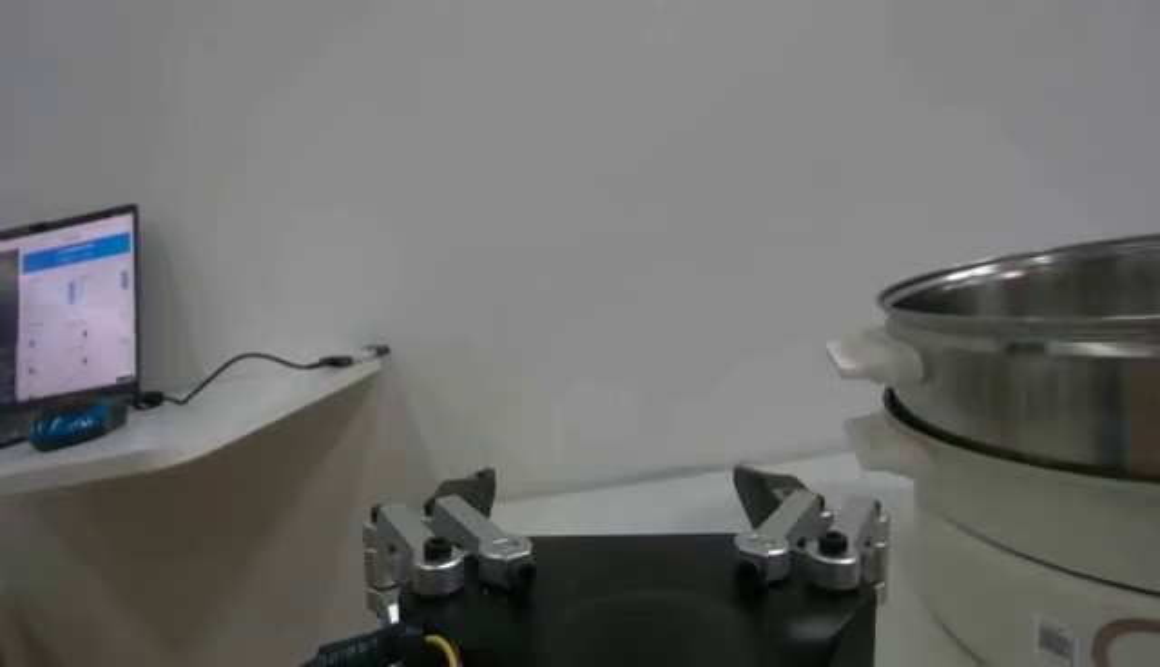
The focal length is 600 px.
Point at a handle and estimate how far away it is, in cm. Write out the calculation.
Pixel: (872, 357)
Endpoints: (831, 357), (921, 357)
Apparent size = 921 − 831 = 90 px
Physical size ≈ 5.1 cm
Distance = focal length × physical size / apparent size = 600 × 5.1 / 90 = 34.0 cm
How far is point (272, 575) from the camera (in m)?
0.81
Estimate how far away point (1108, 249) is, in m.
0.45
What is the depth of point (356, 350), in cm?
73.8
